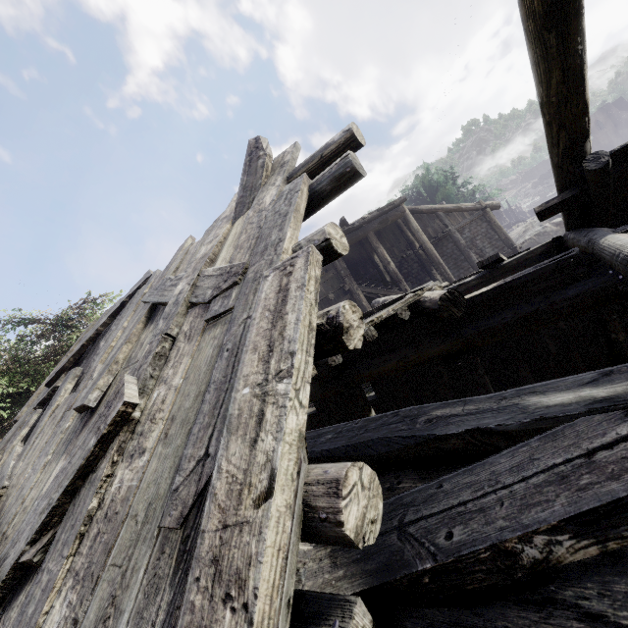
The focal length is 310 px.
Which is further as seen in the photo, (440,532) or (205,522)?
(205,522)

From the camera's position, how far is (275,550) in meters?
0.91

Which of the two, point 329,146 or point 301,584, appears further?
point 329,146

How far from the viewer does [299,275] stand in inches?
60.9

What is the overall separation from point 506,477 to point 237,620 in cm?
93

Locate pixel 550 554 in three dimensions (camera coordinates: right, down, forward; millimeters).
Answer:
(632, 642, 837)

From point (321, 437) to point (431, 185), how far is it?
41.6m

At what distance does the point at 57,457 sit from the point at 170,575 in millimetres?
2778

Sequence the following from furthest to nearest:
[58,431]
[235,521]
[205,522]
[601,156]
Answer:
[601,156], [58,431], [205,522], [235,521]

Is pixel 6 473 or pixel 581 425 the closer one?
pixel 581 425

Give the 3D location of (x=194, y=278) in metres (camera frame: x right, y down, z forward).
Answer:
(-1.12, -0.34, 2.96)

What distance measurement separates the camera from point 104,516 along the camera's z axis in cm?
174

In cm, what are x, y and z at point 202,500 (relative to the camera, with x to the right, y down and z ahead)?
(-46, 77, 130)

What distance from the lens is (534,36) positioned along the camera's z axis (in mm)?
3162

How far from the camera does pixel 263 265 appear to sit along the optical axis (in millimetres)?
2176

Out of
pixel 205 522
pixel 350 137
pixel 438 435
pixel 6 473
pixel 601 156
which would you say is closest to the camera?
pixel 205 522

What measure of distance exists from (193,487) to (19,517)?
9.29 ft

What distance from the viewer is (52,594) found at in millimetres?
1625

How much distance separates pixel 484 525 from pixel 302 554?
2.95ft

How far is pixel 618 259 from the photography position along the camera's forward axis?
10.7 ft

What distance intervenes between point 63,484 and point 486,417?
105 inches

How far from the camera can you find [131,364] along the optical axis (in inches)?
124

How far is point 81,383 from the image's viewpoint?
4102 millimetres
